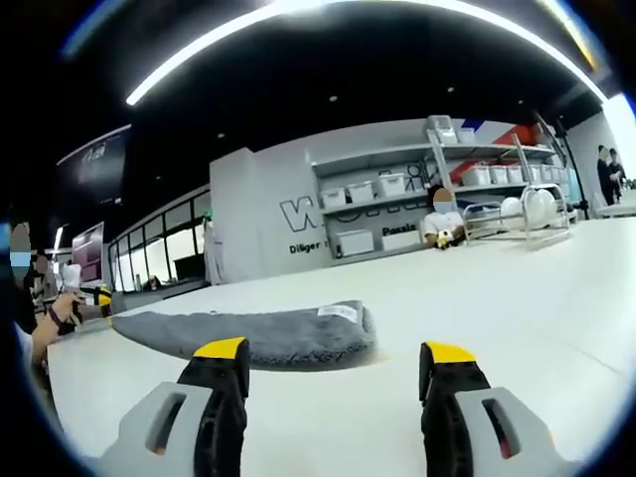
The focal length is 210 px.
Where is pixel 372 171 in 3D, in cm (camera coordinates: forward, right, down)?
(273.2, 57.7, -106.6)

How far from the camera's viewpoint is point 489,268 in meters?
0.368

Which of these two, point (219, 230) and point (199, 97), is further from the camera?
point (219, 230)

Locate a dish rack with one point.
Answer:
(523, 214)

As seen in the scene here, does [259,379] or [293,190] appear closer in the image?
[259,379]

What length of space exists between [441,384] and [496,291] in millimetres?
266

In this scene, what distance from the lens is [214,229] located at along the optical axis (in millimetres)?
2785

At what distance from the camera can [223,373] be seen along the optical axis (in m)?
0.070

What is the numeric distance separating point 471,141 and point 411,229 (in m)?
1.507

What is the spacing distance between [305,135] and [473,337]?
3.313 metres

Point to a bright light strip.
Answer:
[308,4]

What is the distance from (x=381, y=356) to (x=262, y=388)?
4.50 inches

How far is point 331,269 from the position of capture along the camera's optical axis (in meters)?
1.053

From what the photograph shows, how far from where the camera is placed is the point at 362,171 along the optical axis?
274.2 centimetres

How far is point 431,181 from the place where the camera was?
2602 millimetres

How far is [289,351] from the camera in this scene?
7.53 inches

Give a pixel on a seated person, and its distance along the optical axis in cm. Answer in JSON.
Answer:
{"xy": [442, 224], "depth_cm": 169.2}

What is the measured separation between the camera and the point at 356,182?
2766 millimetres

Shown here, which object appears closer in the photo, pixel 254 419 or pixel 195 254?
pixel 254 419

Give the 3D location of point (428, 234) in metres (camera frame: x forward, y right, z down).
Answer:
(1.711, 0.867, -0.128)
